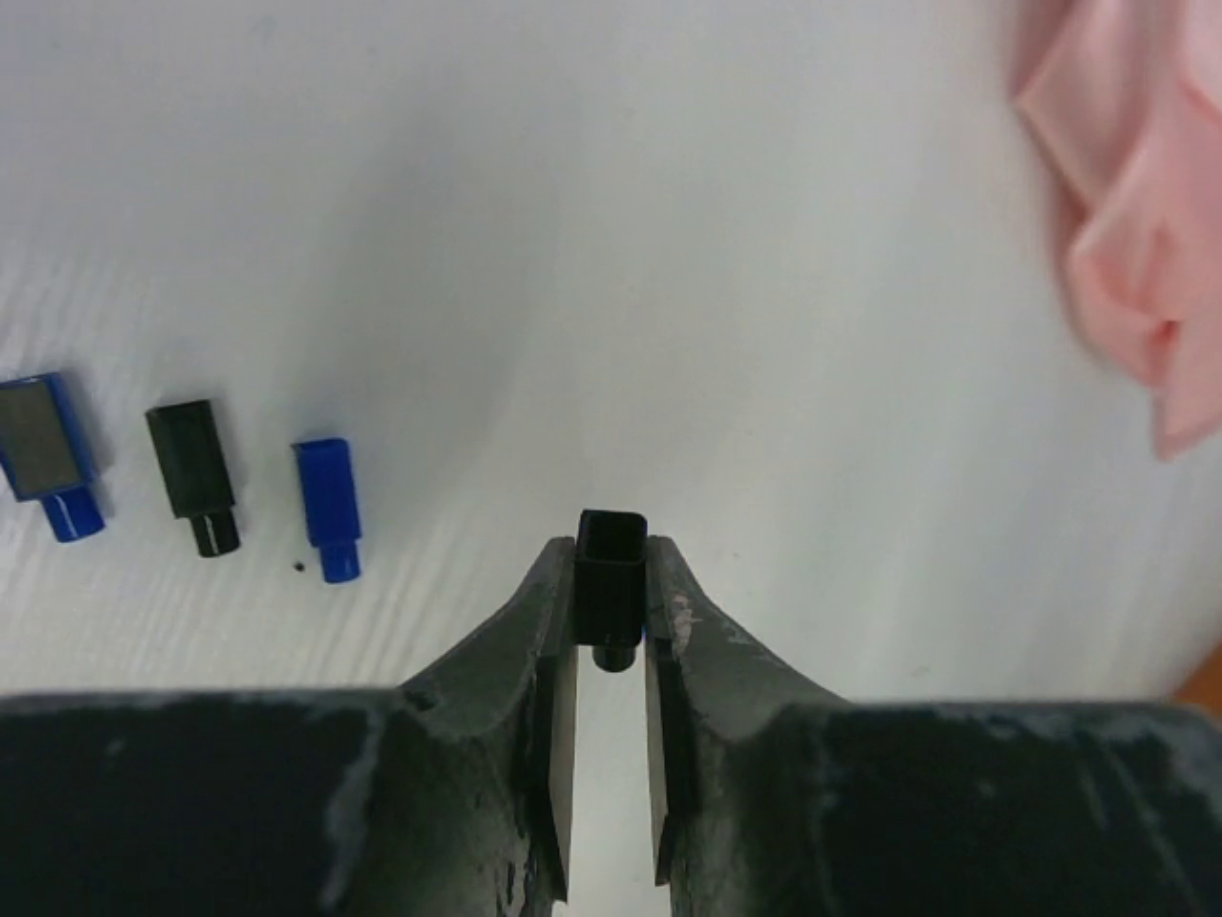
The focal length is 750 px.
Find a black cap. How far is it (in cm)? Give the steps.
Location: (193, 469)
Opposite edges: (177, 406), (216, 554)
Size in pixels = sqrt((216 - 177)^2 + (554 - 406)^2) = 153 px
Actual size: about 3.3 cm
Depth = focal length * actual size / size in pixels = 750 * 3.3 / 153 = 16.2 cm
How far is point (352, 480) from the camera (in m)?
0.17
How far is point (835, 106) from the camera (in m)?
0.23
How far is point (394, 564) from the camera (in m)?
0.19
